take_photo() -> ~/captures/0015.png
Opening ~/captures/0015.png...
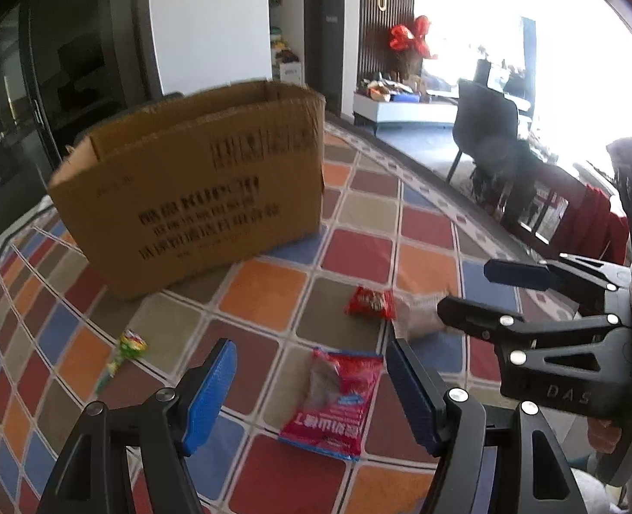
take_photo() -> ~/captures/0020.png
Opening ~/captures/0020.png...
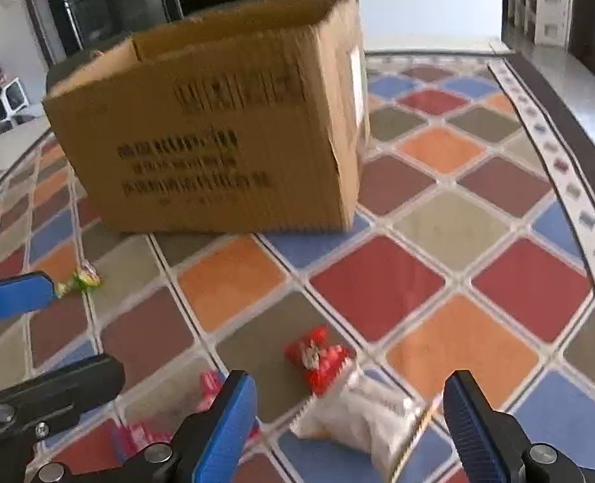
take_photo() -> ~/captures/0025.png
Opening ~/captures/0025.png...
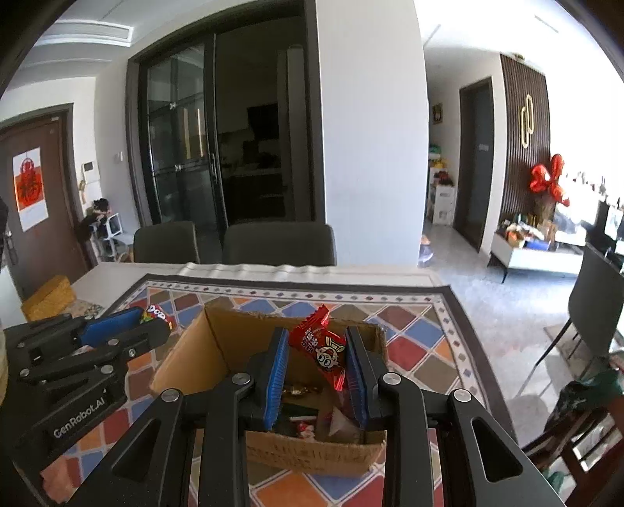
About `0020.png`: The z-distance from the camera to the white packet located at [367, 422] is 15 centimeters.
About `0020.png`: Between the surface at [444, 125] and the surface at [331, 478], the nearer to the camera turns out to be the surface at [331, 478].
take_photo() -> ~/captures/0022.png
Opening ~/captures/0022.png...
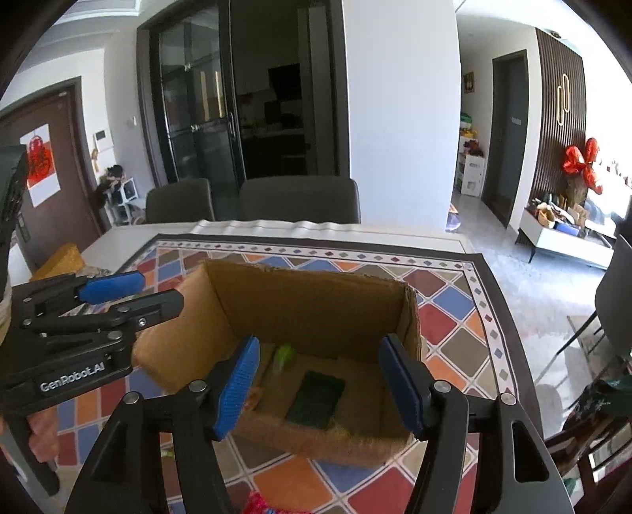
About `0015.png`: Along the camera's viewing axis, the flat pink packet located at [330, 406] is 16 centimeters out.
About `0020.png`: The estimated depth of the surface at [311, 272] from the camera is 26 centimeters.
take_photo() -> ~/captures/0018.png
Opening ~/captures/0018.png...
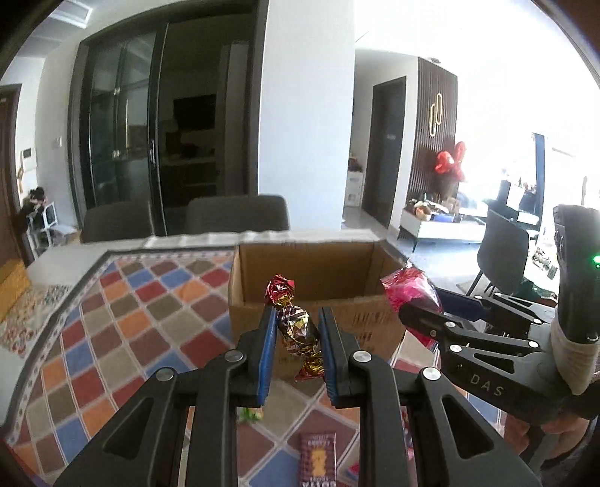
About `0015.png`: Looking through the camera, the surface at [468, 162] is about 210 centimeters away.
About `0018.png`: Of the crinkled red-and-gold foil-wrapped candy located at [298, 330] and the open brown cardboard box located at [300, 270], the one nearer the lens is the crinkled red-and-gold foil-wrapped candy.
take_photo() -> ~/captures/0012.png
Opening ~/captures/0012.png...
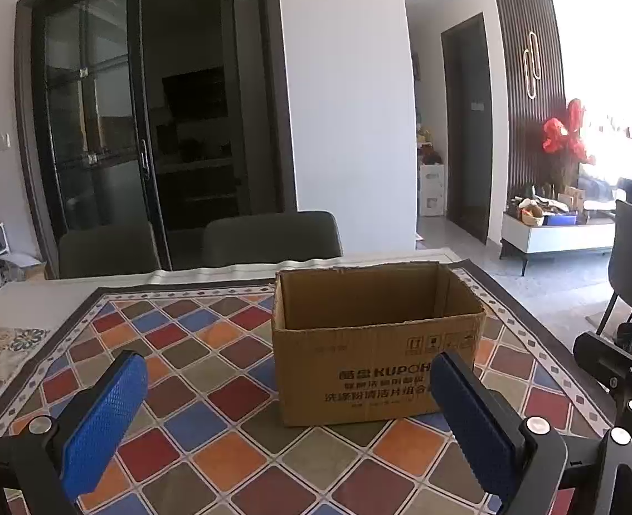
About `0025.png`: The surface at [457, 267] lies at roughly 212 centimeters from the camera.
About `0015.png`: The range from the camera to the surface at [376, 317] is 22 centimeters.
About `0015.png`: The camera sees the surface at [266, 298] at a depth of 24 centimeters.
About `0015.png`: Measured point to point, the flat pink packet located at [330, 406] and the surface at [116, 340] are 21 centimeters apart.
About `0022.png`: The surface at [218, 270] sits 26 centimeters from the camera.
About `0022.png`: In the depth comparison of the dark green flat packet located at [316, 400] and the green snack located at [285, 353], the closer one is the dark green flat packet.
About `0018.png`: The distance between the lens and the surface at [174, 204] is 310 centimeters.
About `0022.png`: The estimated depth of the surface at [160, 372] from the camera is 18 centimeters.
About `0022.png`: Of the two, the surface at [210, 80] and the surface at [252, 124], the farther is the surface at [252, 124].
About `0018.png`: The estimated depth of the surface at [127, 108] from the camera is 105 centimeters.
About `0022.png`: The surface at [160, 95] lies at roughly 118 centimeters from the camera.
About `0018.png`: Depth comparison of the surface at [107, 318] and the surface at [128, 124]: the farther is the surface at [128, 124].
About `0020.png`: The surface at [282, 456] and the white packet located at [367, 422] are 5 centimeters apart.
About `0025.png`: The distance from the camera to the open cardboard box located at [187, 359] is 25 centimeters.
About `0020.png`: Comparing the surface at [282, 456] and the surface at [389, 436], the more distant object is the surface at [282, 456].
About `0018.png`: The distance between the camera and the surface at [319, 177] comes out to 147 centimeters.
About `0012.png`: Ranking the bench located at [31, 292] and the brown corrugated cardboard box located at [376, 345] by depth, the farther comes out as the bench.
